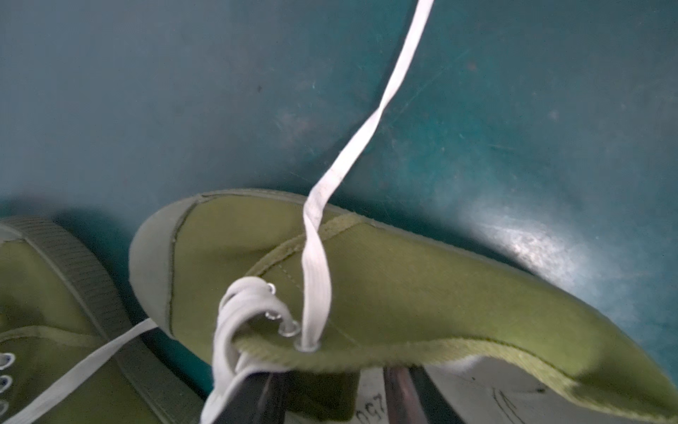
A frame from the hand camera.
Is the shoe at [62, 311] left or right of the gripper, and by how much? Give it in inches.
7 to the left
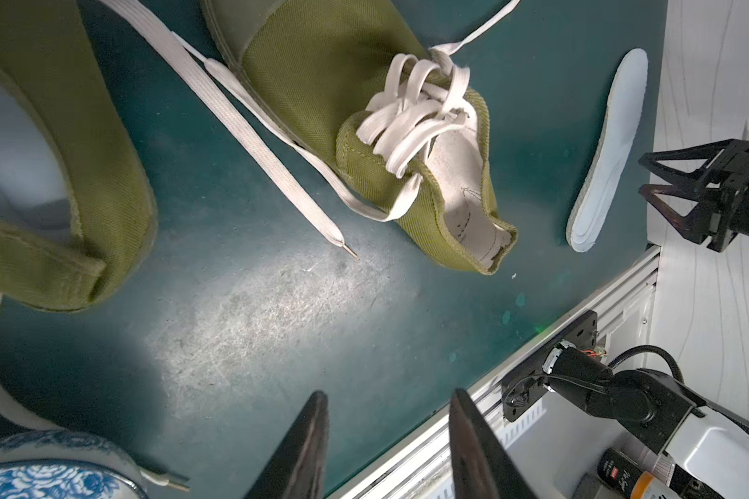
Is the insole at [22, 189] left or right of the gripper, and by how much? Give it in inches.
6 to the left
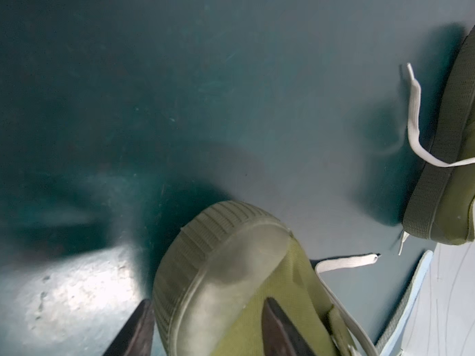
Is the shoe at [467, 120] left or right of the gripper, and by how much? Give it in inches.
11 to the right
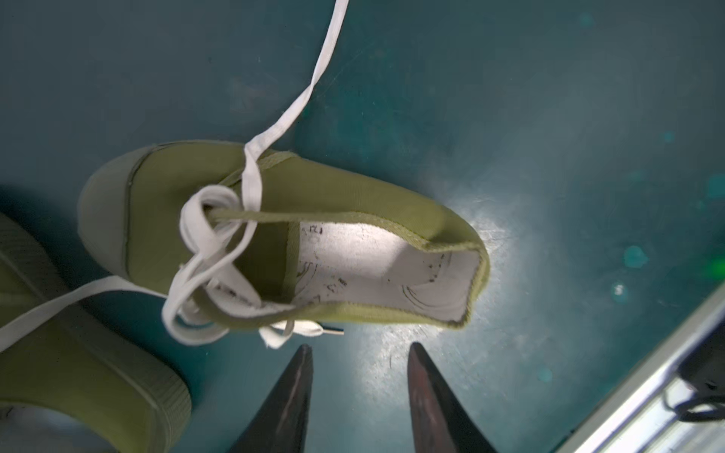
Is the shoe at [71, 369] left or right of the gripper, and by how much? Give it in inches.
7 to the left
